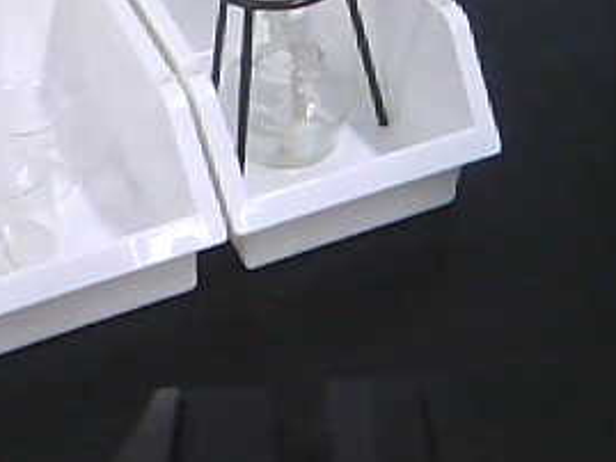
**Question:** So how far away from us is the spot at pixel 28,188 in this picture (centimeters)? Return JSON.
**Answer:** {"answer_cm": 64.3}

**Question:** The spot at pixel 289,19 is how far from the camera (centimeters)? Return JSON.
**Answer:** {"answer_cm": 60.9}

**Question:** What's the camera's distance to the spot at pixel 51,428 (centimeters)? Return JSON.
**Answer:** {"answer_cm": 53.7}

**Question:** So how far away from us is the spot at pixel 406,257 in this picture (centimeters)? Return JSON.
**Answer:** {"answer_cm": 61.3}

